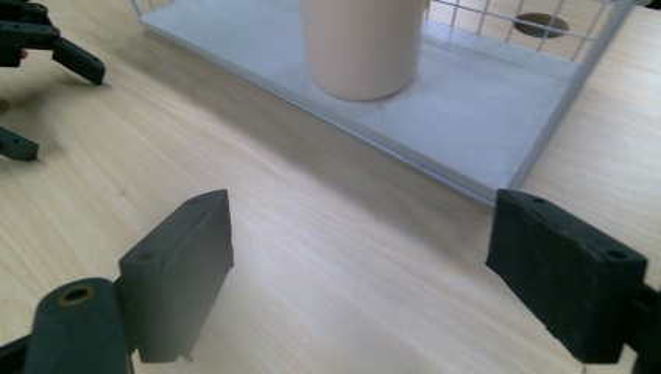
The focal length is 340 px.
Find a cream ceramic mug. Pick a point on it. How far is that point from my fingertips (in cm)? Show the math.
Where the fingertips would meet: pixel (356, 206), depth ≈ 11.2 cm
Cream ceramic mug: pixel (360, 33), depth ≈ 20.2 cm
Ahead = object depth − fingertip depth = 20.2 − 11.2 = 9.0 cm
Right of the fingertips ≈ 1.0 cm
Down from the fingertips ≈ -9.8 cm
Distance = √(ahead² + right² + down²) = √(9.0² + 1.0² + (-9.8)²) = 13.3 cm
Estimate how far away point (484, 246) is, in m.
0.188
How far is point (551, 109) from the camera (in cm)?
23.1
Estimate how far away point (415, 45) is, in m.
0.229
